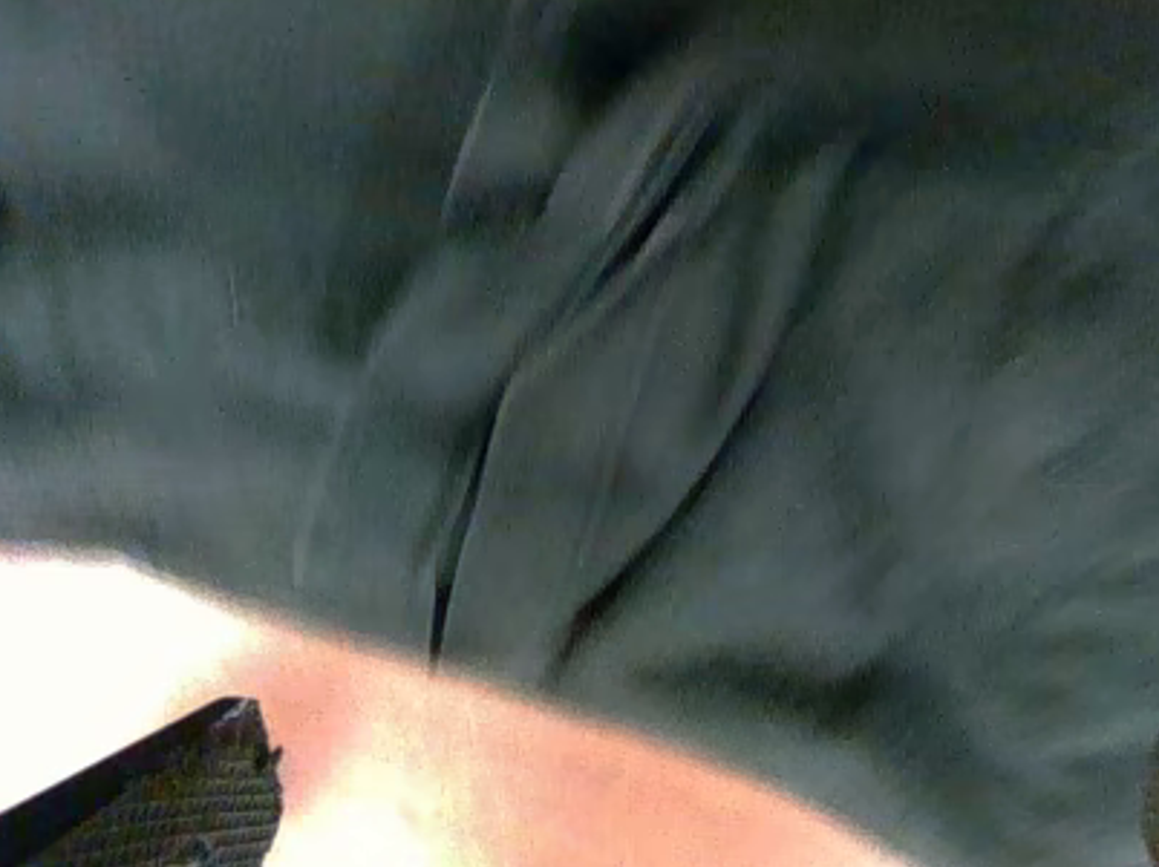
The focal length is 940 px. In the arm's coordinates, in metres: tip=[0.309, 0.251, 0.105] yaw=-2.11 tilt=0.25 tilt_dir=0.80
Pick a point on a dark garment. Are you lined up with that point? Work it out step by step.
Dark garment: at (823, 321)
Where the gripper would land: (840, 383)
Error right in the picture ≈ -0.005 m
Error up in the picture ≈ 0.014 m
Picture right, in the arm's axes = (cos(yaw), sin(yaw)) = (cos(-2.11), sin(-2.11)) = (-0.513, -0.858)
Picture up, in the arm's axes = (-sin(yaw), cos(yaw)) = (0.858, -0.513)
Move = error right × picture right + error up × picture up = -0.005 × (-0.513, -0.858) + 0.014 × (0.858, -0.513) = (0.015, -0.003) m
Target = tip + move = (0.309, 0.251) + (0.015, -0.003) = (0.324, 0.248) m
Distance to move = √(0.015² + (-0.003)²) = 0.015 m
Lined up (within 0.02 m)? 0.015 < 0.02, so yes
